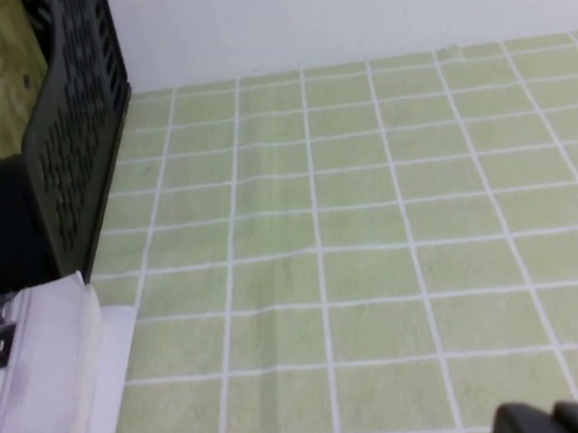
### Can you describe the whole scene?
A pale green surface with a grid of white lines fills most of the view, with a plain pale area behind it. A dark object with a patterned side stands at the upper left, above something white at the lower left. A small part of something dark shows in the bottom right corner.

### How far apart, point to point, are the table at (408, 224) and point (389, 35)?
approx 8.2 inches

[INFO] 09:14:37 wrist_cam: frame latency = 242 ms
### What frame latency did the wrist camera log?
The logged frame latency was 242 ms.

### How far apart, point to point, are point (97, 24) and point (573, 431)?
Roughly 18.2 inches.

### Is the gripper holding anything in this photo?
No, nothing can be seen held in a gripper here.

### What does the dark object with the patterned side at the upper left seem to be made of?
It seems to be made of black plastic.

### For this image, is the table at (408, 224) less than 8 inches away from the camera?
No

